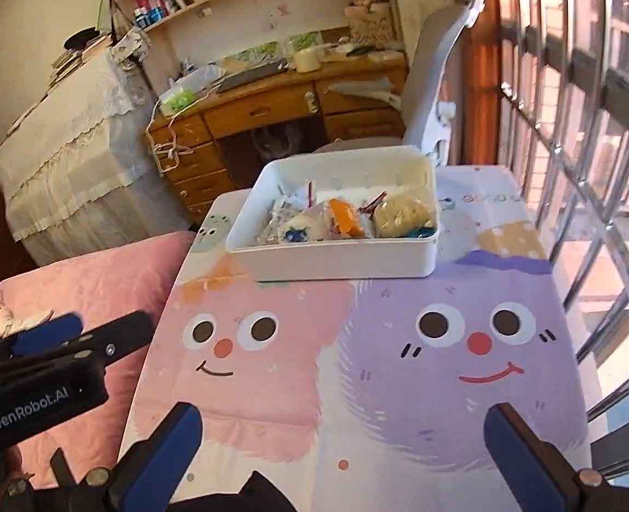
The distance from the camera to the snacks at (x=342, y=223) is 42.9 cm.
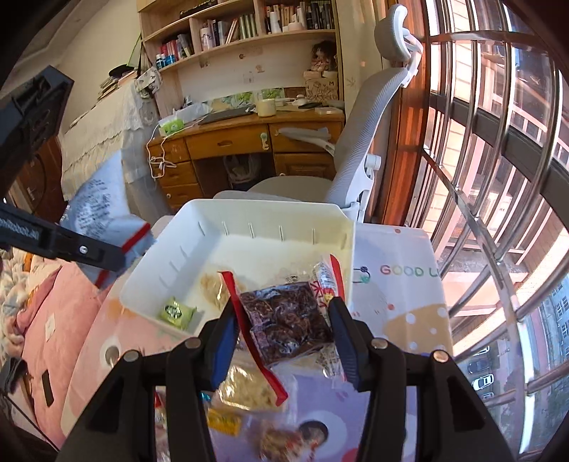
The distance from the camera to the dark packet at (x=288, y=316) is 10.5 cm.
